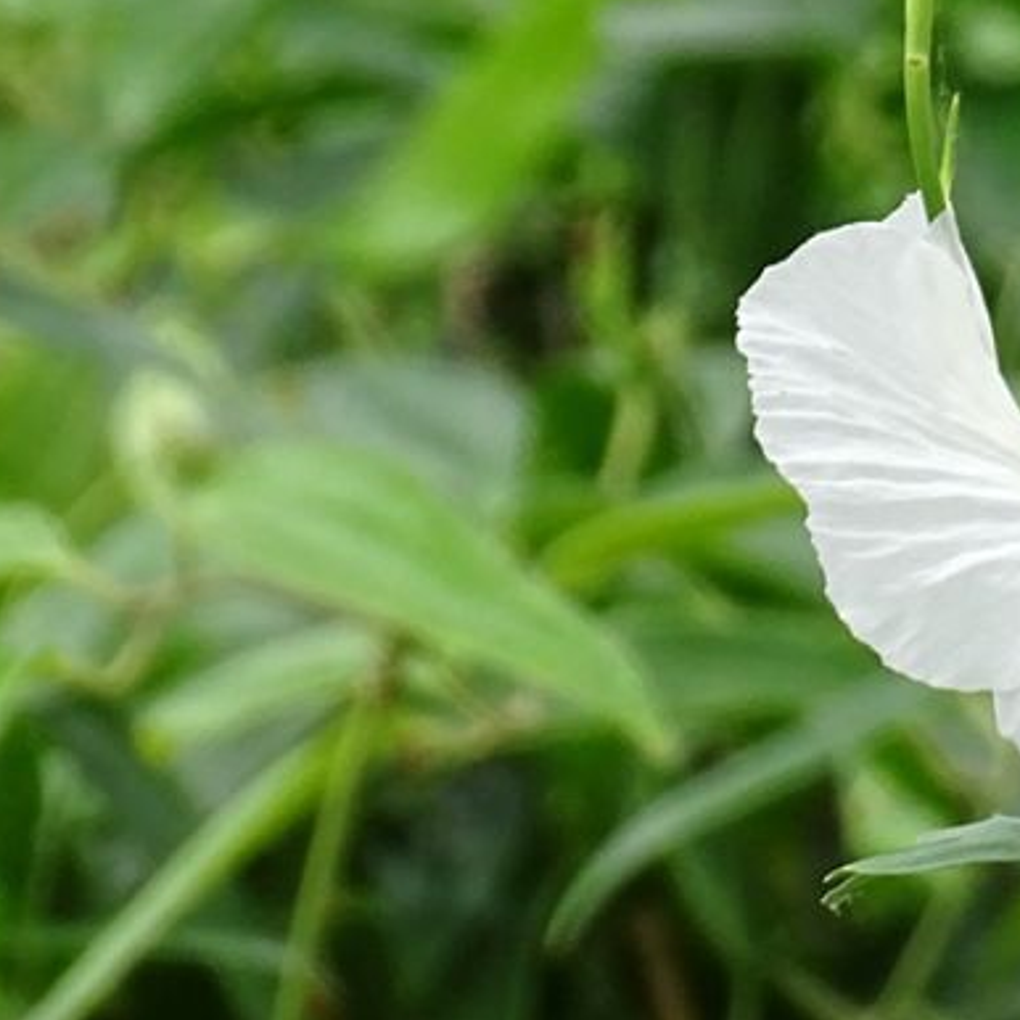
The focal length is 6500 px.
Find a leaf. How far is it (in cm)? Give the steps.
Pixel: (413, 574)
Opposite edges: (212, 476), (667, 725)
Apparent size = √((667 − 212)² + (725 − 476)²) = 519 px
Actual size ≈ 7.5 cm
Depth = focal length × actual size ÷ apparent size = 6500 × 7.5 ÷ 519 = 93.9 cm
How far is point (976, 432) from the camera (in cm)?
64.1
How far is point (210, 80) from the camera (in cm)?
120.7
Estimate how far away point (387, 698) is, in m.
0.99
